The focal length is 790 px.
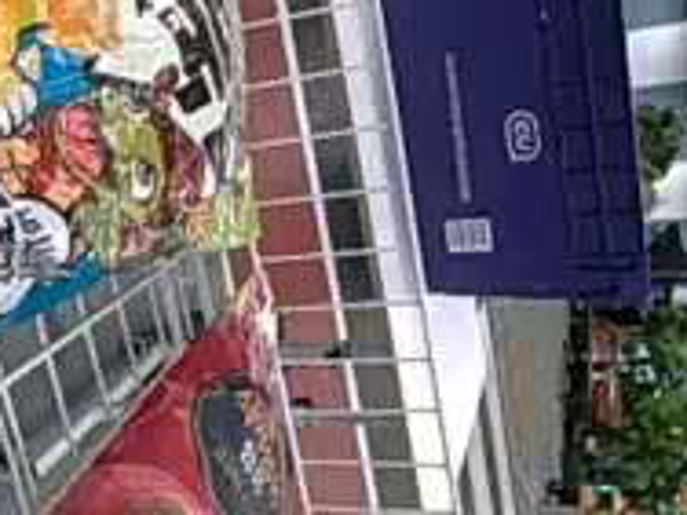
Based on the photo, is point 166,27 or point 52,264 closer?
point 52,264

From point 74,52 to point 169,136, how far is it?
47 millimetres

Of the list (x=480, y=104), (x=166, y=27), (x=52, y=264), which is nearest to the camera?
(x=52, y=264)

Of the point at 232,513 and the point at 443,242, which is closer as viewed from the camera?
the point at 232,513

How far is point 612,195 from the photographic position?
3.713 ft

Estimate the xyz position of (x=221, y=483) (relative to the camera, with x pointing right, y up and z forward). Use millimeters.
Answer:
(-42, -76, 271)

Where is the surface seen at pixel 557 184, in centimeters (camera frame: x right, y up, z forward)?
(29.8, 10.6, 115.3)

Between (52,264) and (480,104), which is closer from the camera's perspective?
(52,264)

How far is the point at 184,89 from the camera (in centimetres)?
25.8

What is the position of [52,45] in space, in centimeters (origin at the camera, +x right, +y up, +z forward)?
(-7.9, 5.8, 20.5)

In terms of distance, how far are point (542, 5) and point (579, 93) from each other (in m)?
0.128

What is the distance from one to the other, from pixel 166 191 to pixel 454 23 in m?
0.948

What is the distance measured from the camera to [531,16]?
107.7cm

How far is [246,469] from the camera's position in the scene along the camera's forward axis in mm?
287

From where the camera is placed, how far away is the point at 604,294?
46.74 inches

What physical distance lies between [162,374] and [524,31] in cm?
92.4

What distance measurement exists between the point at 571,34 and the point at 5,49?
39.02 inches

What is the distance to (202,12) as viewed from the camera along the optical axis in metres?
0.271

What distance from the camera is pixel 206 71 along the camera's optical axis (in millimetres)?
271

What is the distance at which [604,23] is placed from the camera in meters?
1.048

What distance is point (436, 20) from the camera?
3.693 feet

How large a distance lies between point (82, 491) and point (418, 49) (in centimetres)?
100.0

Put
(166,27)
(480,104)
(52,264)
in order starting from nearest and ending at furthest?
(52,264) < (166,27) < (480,104)
